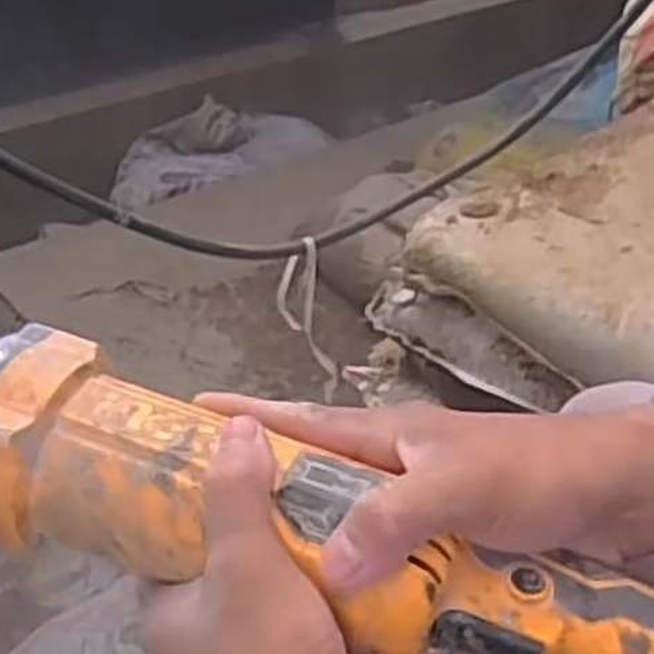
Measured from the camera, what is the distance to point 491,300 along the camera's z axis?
72.7cm

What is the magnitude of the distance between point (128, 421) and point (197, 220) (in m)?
1.503

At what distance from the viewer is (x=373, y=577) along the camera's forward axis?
33.2 centimetres

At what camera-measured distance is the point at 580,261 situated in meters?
0.699

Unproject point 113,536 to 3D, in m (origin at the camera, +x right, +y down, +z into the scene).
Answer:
(-0.076, 0.074, 0.367)

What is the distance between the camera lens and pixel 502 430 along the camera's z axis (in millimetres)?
360

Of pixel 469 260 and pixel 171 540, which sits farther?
pixel 469 260

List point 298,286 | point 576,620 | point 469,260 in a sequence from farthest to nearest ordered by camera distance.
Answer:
1. point 298,286
2. point 469,260
3. point 576,620

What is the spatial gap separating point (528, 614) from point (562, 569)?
22 mm

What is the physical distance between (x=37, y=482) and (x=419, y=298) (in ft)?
1.590

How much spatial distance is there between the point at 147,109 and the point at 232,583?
6.062 feet

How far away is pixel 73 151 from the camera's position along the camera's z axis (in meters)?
1.998

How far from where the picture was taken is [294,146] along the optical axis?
219.7 centimetres

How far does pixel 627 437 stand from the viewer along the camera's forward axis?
362mm

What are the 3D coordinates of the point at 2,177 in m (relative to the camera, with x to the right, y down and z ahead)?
(-0.595, -0.272, 1.908)

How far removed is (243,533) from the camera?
1.090ft

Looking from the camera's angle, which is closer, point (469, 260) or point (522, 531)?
point (522, 531)

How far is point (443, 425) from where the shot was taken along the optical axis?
0.375m

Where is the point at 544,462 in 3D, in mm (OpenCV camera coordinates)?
(73, 46, 351)

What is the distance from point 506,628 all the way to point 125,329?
1.132 m

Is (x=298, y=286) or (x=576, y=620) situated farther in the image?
(x=298, y=286)

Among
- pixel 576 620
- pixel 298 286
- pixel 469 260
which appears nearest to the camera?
pixel 576 620

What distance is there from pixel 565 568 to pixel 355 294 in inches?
45.48
